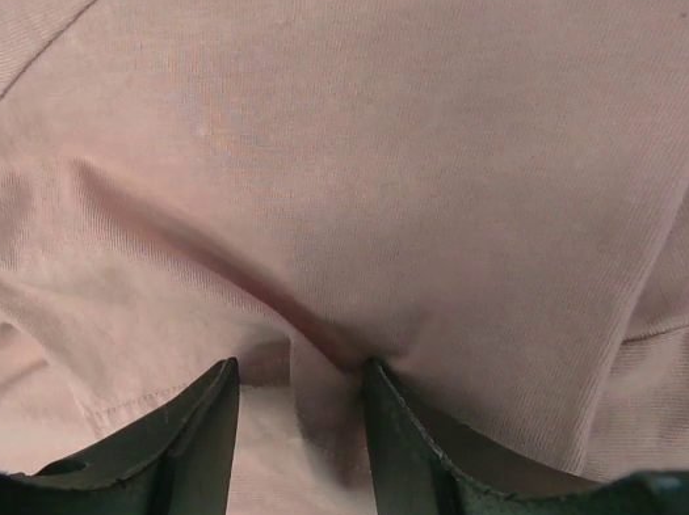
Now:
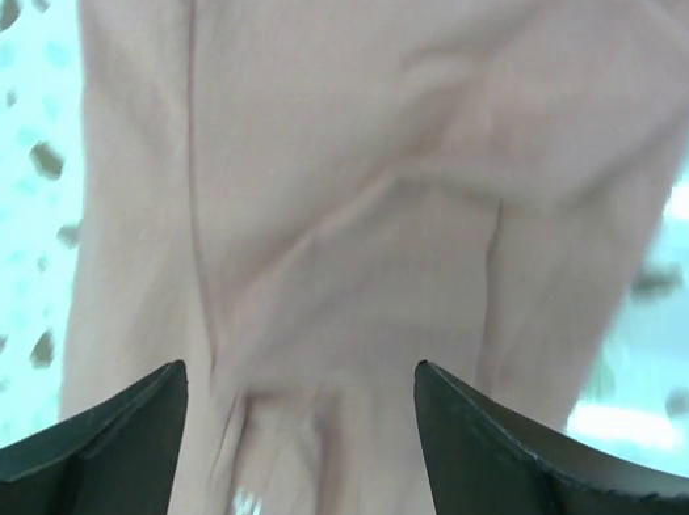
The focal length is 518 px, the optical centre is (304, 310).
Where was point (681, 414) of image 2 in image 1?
out of view
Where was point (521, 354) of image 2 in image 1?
out of view
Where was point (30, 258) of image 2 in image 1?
out of view
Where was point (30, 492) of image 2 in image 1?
on the gripper
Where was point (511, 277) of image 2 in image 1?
out of view
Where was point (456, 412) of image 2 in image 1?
on the gripper
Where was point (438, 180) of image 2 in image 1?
out of view
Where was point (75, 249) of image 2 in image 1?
out of view
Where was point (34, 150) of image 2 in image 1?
out of view
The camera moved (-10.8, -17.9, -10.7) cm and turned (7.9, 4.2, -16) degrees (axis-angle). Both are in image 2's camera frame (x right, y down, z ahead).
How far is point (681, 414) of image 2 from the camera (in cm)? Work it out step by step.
Same point in image 1: out of view, so can't triangulate
Estimated depth ≈ 19.8 cm
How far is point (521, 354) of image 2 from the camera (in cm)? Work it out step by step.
Same point in image 1: out of view, so can't triangulate
Estimated depth ≈ 21.3 cm
